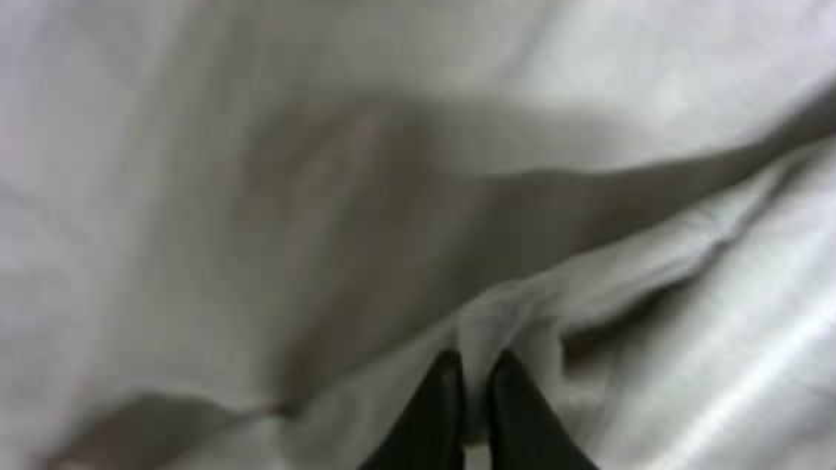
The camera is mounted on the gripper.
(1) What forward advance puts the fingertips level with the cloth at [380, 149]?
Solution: 5.1cm.
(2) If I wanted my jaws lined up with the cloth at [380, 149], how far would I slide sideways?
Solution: Left 2.5cm.
